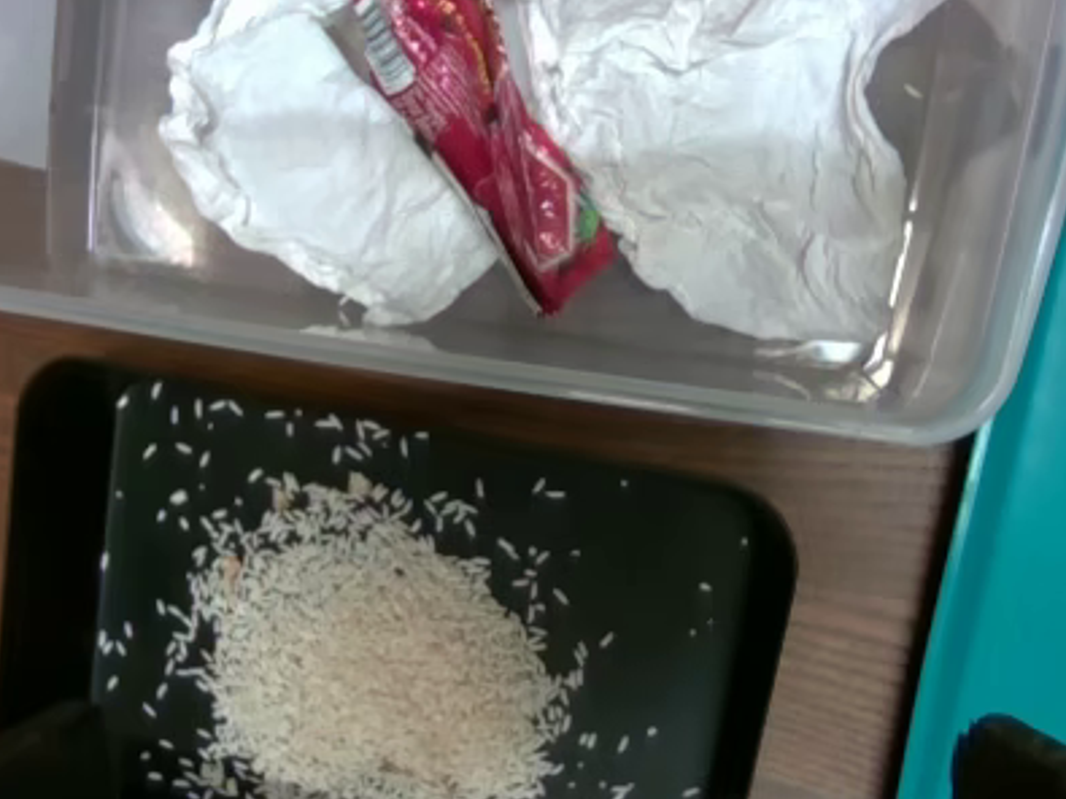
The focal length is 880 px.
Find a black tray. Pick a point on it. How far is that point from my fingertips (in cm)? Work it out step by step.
Where the fingertips would meet: at (531, 750), depth ≈ 9.5 cm
Black tray: at (665, 533), depth ≈ 30.3 cm
Ahead = object depth − fingertip depth = 30.3 − 9.5 = 20.8 cm
Right of the fingertips ≈ 4.4 cm
Down from the fingertips ≈ -0.2 cm
Distance = √(ahead² + right² + down²) = √(20.8² + 4.4² + (-0.2)²) = 21.3 cm
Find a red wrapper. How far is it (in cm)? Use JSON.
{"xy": [433, 33], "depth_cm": 26.9}
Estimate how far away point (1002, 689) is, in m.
0.283
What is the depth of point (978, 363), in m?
0.187
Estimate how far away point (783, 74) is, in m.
0.262
